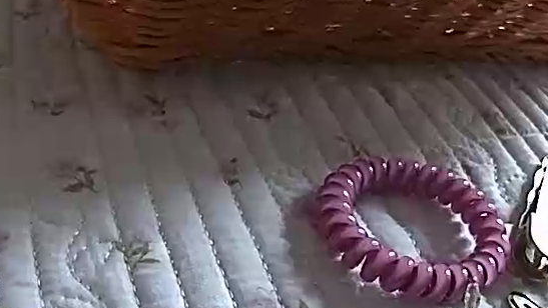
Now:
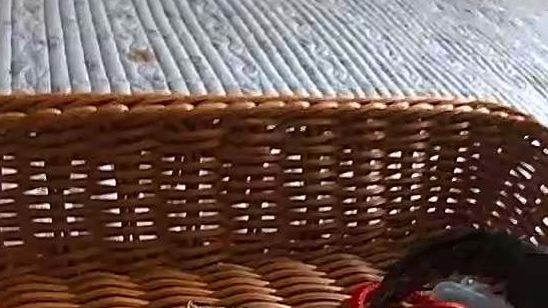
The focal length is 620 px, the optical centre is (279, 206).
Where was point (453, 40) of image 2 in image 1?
out of view
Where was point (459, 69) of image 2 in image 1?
out of view
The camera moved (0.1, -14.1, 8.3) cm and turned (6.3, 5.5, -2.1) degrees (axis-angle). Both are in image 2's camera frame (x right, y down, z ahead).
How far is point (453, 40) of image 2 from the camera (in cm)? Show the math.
In image 1: out of view, so can't triangulate
Estimated depth ≈ 53.1 cm
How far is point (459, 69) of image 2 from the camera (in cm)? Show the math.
In image 1: out of view, so can't triangulate
Estimated depth ≈ 47.8 cm
